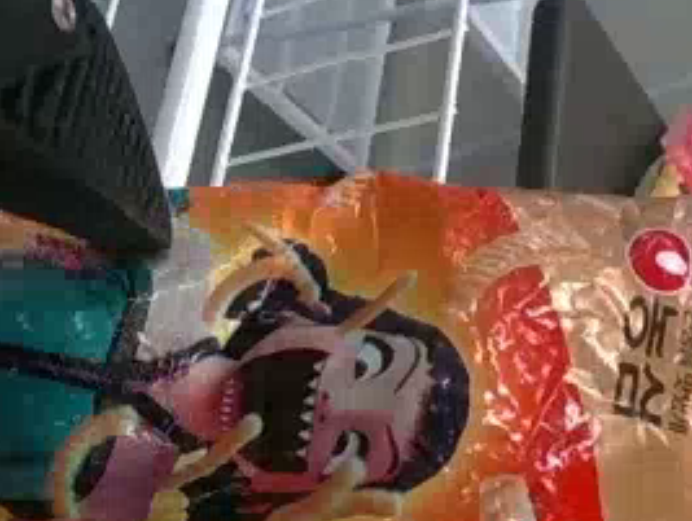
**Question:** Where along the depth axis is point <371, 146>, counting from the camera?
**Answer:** Looks like 196.4 cm.

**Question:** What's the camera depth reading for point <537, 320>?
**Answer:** I'd say 16.6 cm.

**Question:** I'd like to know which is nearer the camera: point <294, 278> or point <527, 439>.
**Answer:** Going with point <527, 439>.

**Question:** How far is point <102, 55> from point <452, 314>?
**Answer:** 6.6 cm or so.

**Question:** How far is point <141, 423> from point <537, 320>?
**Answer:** 7.1 cm

